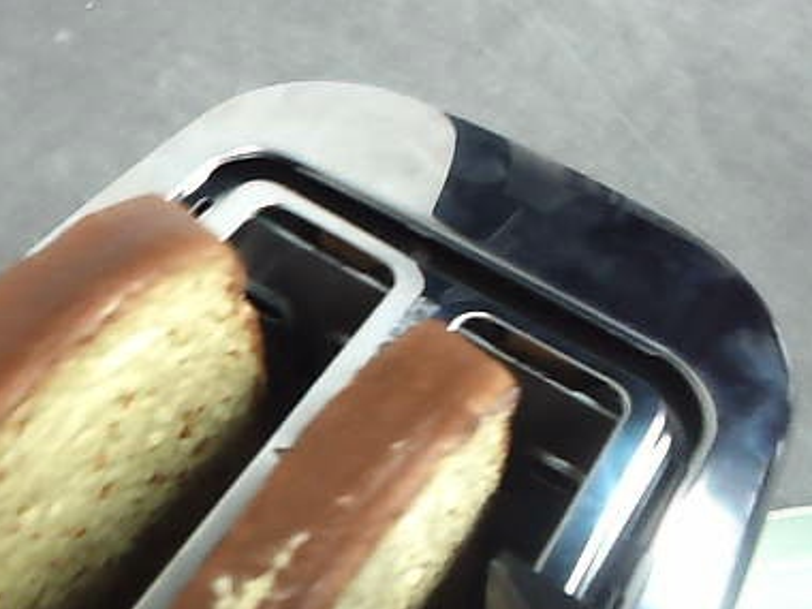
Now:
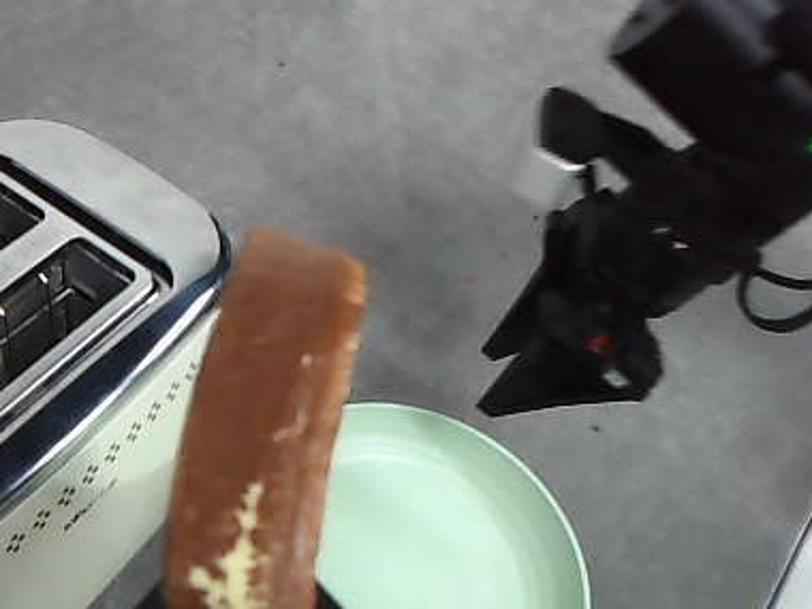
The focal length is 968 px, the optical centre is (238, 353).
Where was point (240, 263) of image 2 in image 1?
moved
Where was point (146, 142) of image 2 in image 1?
hidden
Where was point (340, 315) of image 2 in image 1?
moved
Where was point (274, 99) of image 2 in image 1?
[495, 33]
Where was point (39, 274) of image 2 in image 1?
hidden
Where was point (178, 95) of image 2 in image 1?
[361, 37]
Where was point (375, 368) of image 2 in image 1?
hidden
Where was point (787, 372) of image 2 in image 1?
out of view
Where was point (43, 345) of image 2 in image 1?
hidden
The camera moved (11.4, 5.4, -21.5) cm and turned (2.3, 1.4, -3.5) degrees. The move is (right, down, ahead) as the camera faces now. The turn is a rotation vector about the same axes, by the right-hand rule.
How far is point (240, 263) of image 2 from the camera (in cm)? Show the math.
Same point in image 1: it moved, so can't triangulate
Depth ≈ 10.4 cm
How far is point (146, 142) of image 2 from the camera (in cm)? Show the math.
Same point in image 1: hidden, so can't triangulate
Depth ≈ 73.6 cm
